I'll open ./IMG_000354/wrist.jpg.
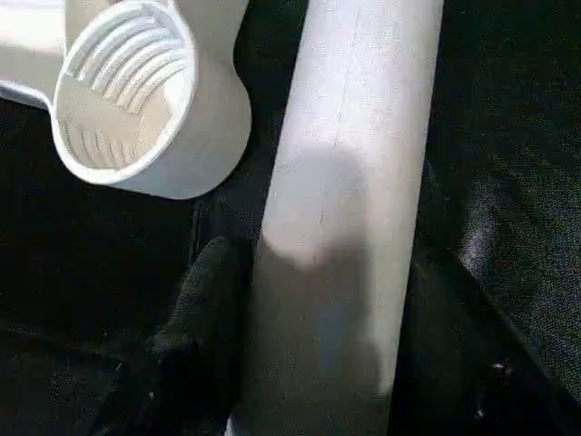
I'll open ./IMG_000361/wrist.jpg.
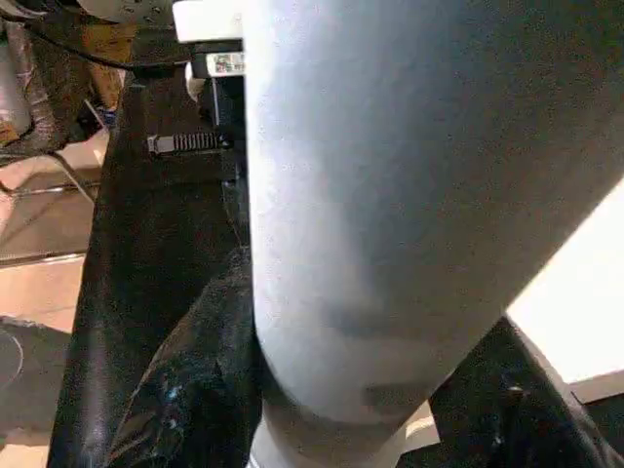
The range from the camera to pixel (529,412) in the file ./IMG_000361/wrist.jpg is 6 cm.
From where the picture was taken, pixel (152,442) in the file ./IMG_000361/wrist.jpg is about 5 cm away.
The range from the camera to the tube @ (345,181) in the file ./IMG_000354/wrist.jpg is 9 cm.
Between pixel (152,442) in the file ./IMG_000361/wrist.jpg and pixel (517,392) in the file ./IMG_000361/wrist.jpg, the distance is 6 cm.
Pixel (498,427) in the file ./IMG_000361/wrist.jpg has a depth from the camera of 7 cm.
